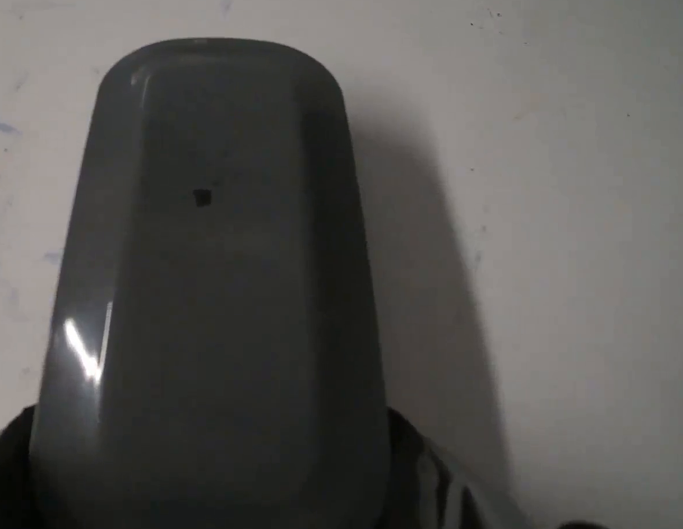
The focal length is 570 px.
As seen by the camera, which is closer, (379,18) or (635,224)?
(635,224)

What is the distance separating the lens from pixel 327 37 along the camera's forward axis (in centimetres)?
18.4

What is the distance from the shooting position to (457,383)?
0.426 feet

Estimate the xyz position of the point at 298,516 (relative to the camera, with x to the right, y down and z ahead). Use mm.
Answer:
(-5, 38, 82)

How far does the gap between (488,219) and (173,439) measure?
0.346 ft

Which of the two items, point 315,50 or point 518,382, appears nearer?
point 518,382

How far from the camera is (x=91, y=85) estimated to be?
156 mm

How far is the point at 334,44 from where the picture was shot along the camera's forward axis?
183 mm

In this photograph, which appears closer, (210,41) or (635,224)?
(210,41)

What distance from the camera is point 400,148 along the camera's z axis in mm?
164

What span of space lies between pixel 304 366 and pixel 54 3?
0.524 feet

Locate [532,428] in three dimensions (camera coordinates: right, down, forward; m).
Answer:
(0.042, 0.035, 0.128)

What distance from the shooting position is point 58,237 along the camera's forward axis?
127 mm

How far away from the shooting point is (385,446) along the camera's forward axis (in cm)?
9.7

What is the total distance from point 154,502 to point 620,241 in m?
0.139

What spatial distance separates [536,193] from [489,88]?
41mm

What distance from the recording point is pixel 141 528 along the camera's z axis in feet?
0.245

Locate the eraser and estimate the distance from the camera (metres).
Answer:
(206,316), 0.093 metres
